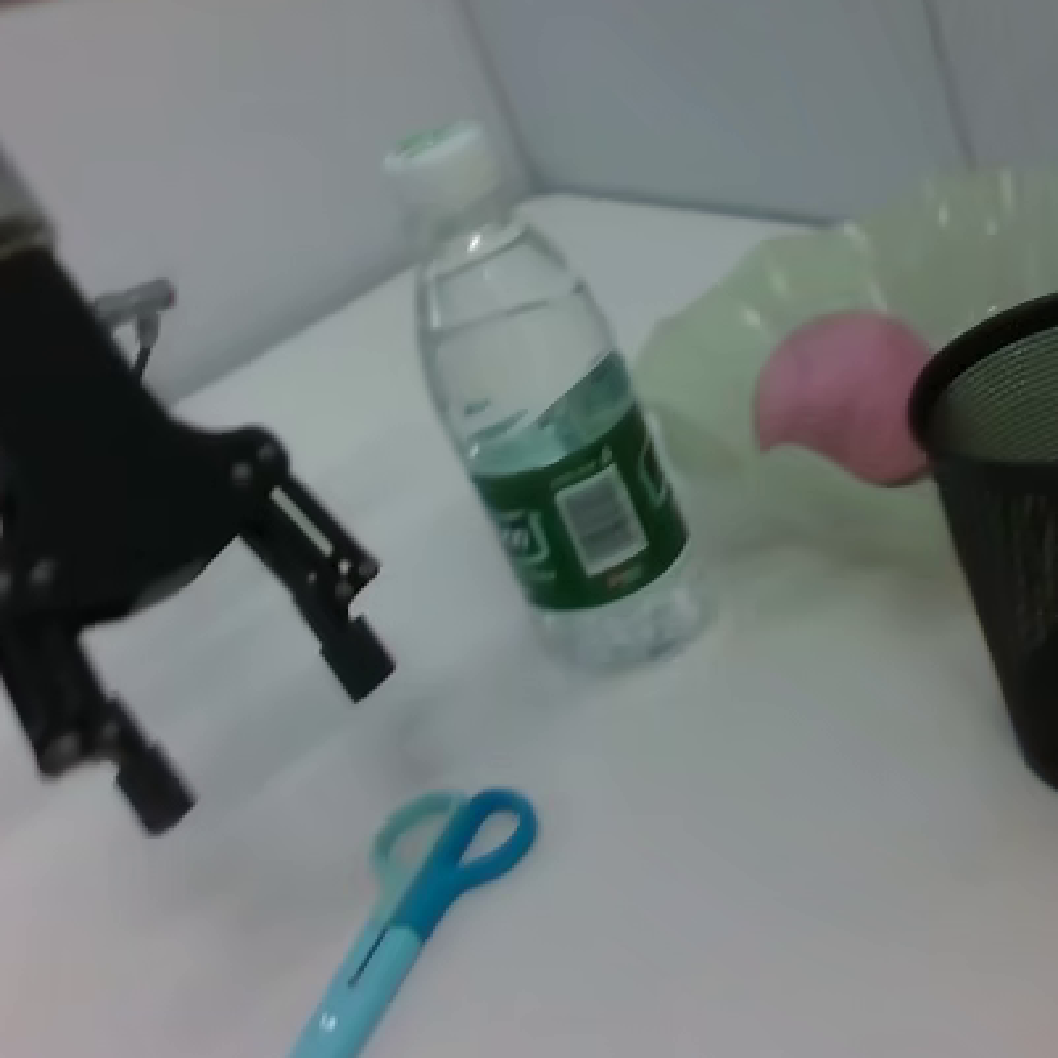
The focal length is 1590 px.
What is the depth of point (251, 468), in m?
0.415
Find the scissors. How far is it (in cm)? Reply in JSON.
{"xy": [418, 890], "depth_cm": 45.0}
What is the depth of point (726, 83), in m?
0.790
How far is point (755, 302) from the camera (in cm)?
62.7
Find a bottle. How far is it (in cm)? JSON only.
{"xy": [529, 381], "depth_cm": 47.3}
